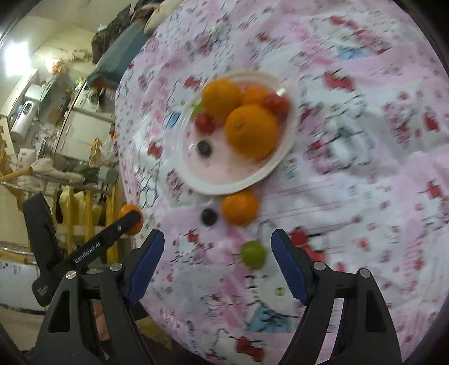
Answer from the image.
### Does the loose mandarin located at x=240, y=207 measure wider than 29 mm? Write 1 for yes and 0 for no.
1

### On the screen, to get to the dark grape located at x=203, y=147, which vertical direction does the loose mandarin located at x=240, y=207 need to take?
up

